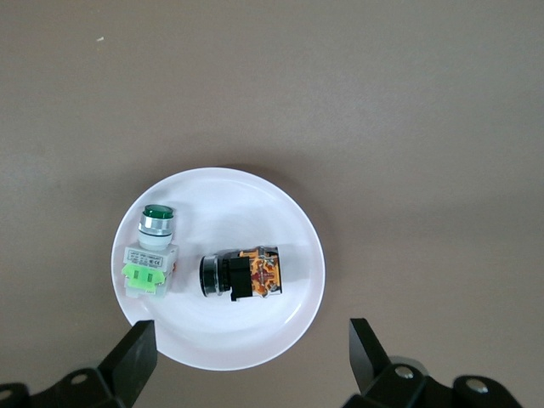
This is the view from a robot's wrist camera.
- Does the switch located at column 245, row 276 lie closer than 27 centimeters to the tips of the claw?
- yes
